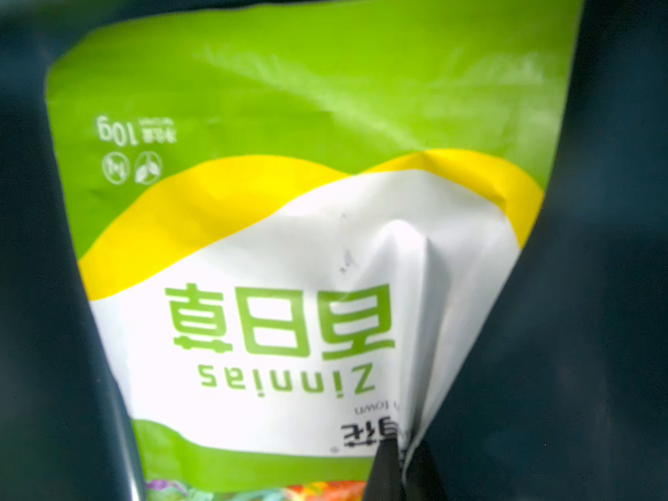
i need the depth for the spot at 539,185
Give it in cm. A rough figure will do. 7 cm
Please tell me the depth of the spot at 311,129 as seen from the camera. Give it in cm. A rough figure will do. 8 cm
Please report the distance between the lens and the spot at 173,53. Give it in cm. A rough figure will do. 9 cm
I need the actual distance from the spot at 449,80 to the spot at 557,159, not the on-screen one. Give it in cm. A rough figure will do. 3 cm
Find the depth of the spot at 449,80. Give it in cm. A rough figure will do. 7 cm
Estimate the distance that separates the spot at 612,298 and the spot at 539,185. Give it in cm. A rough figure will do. 3 cm
